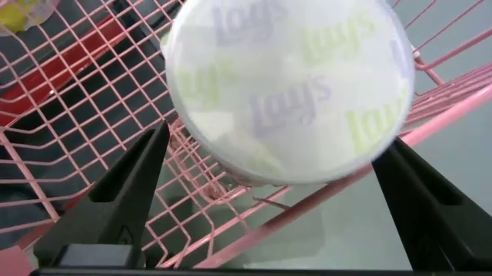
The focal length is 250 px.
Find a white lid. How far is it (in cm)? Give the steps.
Position in the image: (290, 73)
Edges: (171, 92), (411, 92)
Apparent size = 411 - 171 = 240 px
Actual size ≈ 6.9 cm
Distance from the camera = focal length · actual size / apparent size = 250 · 6.9 / 240 = 7.2 cm
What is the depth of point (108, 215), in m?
0.074
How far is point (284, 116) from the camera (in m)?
0.070
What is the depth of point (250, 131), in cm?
7.0
